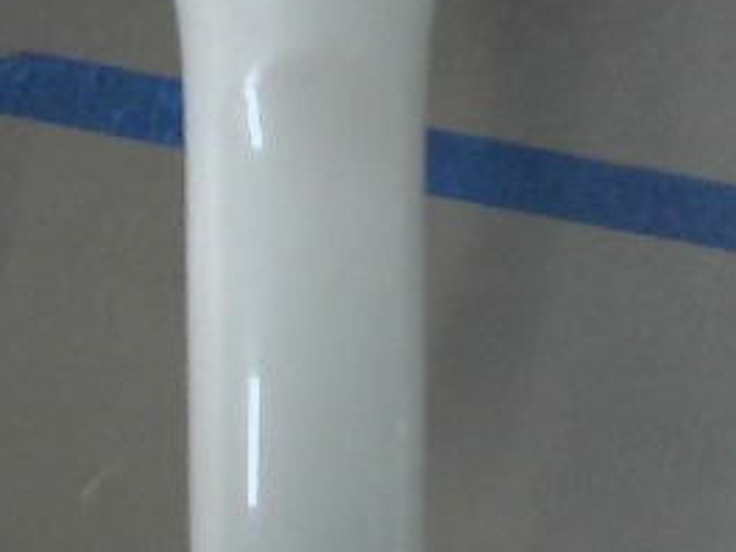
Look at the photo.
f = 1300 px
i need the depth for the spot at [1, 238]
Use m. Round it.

Approx. 0.19 meters.

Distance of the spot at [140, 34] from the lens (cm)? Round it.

Approx. 18 centimeters.

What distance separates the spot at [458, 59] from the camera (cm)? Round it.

Approx. 18 centimeters.

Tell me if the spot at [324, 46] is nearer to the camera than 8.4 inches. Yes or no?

Yes.

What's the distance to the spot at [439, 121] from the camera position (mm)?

Approx. 185 millimeters.

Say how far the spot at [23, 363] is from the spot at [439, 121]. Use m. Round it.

Approx. 0.07 meters.

